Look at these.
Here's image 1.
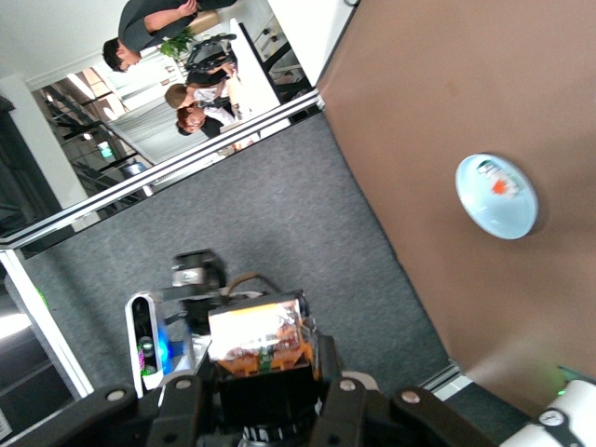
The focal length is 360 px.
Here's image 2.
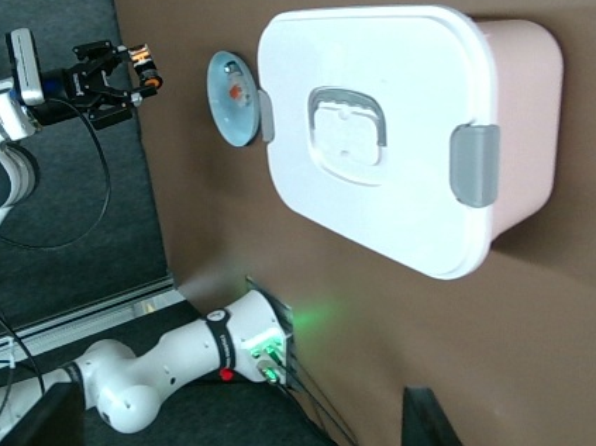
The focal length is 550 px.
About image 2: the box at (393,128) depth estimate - 0.485 m
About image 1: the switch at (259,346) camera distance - 0.130 m
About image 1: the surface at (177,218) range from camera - 1.324 m
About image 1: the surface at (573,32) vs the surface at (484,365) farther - The surface at (484,365)
